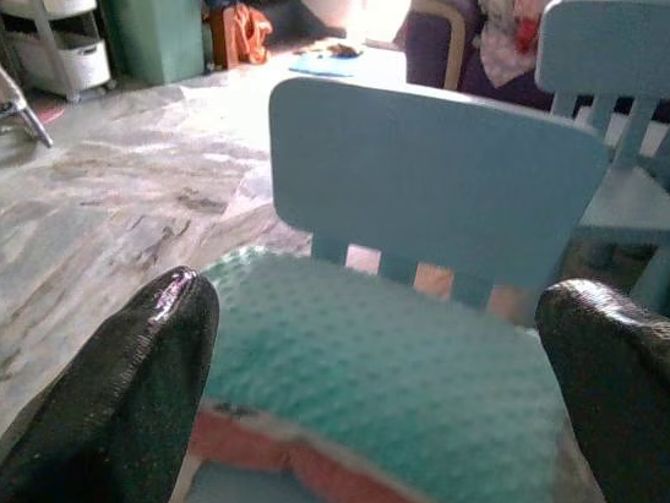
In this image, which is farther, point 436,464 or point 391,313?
point 391,313

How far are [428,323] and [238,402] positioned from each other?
0.207 m

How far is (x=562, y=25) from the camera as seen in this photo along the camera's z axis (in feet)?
3.512

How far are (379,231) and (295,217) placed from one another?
11.3cm

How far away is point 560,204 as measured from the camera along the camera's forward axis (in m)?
0.536

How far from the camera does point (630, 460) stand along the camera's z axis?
0.243 feet

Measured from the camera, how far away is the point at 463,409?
439 mm

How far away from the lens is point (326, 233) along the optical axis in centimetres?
65.2

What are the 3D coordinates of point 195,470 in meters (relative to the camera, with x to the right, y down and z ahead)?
(-0.159, 0.249, 0.567)

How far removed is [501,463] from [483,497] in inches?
1.25

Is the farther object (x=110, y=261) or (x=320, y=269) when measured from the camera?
(x=110, y=261)

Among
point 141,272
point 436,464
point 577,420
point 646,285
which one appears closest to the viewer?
point 577,420

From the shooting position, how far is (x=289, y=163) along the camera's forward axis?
0.628 m

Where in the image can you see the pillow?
(395, 382)

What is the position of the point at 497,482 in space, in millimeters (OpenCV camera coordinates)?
(135, 191, 410)

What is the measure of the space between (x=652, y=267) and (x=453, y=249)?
774 millimetres

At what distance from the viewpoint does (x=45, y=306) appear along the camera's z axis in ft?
4.000

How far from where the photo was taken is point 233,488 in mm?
558
